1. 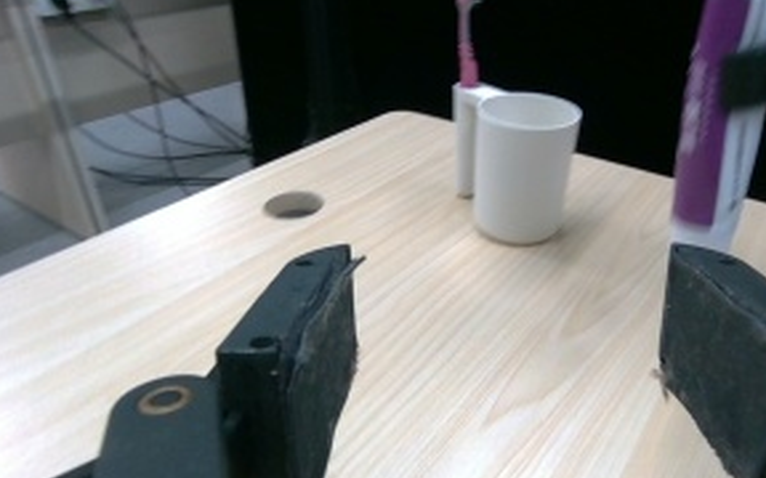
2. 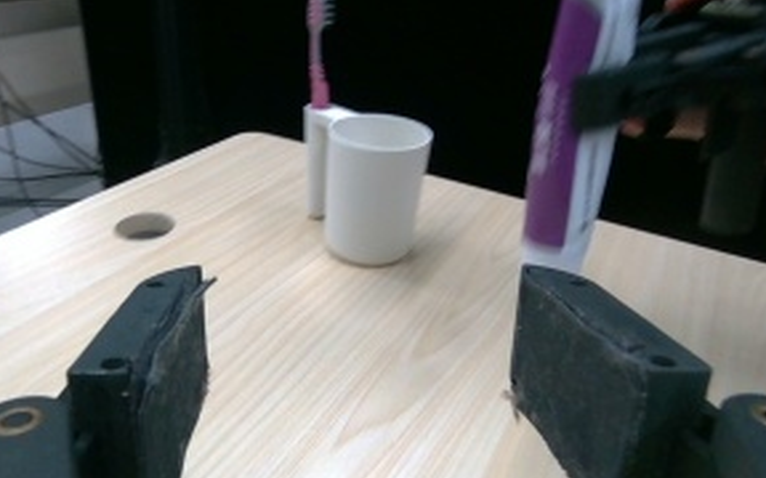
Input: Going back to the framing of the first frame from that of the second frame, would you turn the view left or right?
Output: Left.
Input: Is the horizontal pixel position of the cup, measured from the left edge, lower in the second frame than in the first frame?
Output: Yes.
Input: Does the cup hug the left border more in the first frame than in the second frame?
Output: No.
